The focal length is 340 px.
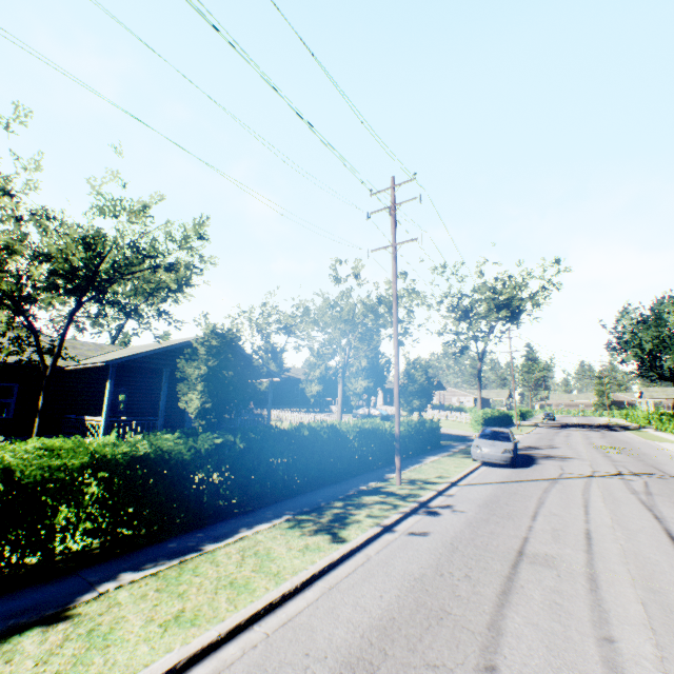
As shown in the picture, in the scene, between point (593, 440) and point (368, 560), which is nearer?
point (368, 560)

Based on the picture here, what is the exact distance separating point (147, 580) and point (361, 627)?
3.39 meters

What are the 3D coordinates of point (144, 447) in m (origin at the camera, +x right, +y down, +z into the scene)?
(-3.99, 2.28, 7.00)

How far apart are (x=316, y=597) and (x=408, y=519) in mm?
4124

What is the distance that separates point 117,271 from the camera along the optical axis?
31.7ft

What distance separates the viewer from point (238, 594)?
4.94 m

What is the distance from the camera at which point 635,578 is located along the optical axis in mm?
5734

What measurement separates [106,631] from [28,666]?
719 mm

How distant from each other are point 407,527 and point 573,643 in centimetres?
416

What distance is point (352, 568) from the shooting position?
6016 millimetres

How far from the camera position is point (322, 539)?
695 centimetres

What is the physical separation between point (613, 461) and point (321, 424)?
1635 cm

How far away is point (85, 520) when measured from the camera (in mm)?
5977

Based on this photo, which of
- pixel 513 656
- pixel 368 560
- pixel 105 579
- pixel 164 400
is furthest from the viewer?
pixel 164 400

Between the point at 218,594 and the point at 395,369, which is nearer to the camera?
the point at 218,594

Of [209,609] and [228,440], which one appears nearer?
[209,609]

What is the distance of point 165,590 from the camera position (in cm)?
502

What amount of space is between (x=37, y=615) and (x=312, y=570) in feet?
12.3

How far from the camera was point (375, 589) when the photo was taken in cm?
534

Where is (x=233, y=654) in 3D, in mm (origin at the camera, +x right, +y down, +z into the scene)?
(-1210, 3703, 3930)

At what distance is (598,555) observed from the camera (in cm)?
661

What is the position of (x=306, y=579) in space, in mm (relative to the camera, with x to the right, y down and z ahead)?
(-485, 3922, 5445)

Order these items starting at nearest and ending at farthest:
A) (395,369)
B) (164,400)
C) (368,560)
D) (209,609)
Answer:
(209,609) < (368,560) < (395,369) < (164,400)
